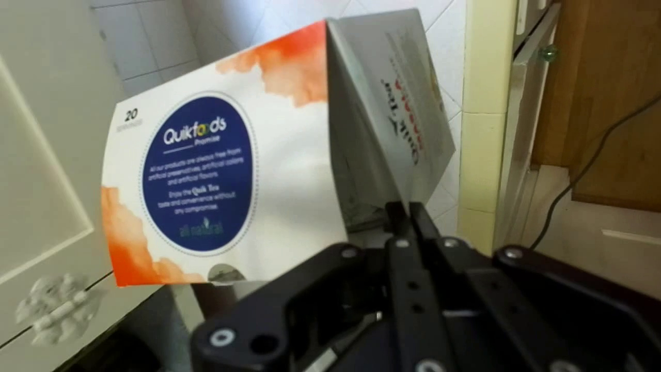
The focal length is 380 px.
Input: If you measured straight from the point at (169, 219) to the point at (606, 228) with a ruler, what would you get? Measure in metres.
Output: about 1.429 m
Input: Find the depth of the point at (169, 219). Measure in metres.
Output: about 0.168 m
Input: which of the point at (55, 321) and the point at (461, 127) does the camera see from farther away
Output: the point at (461, 127)
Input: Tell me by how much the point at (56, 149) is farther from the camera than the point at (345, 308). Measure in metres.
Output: about 0.172 m
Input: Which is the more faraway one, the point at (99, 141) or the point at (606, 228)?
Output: the point at (606, 228)
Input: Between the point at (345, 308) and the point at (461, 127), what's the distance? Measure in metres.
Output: about 0.459 m
